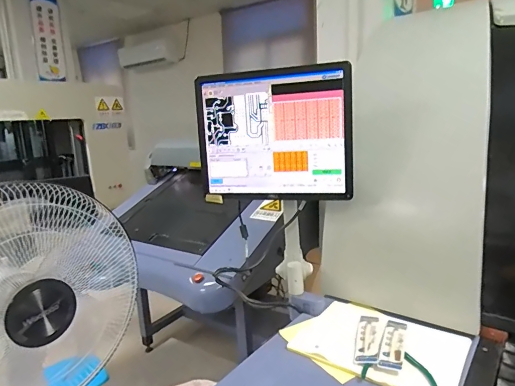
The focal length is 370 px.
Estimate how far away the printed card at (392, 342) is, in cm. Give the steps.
Edge pixels: (397, 321), (389, 370)
True span ≈ 10.1 cm
Span in the image = √((397 − 389)² + (370 − 321)²) = 50 px
Distance from the camera = focal length × true span ÷ span in the image = 370 × 10.1 ÷ 50 = 74.7 cm
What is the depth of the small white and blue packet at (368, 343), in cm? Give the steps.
Edge pixels: (369, 316), (365, 364)
True span ≈ 10.3 cm
Span in the image = √((369 − 365)² + (364 − 316)²) = 48 px
Distance from the camera = focal length × true span ÷ span in the image = 370 × 10.3 ÷ 48 = 79.4 cm
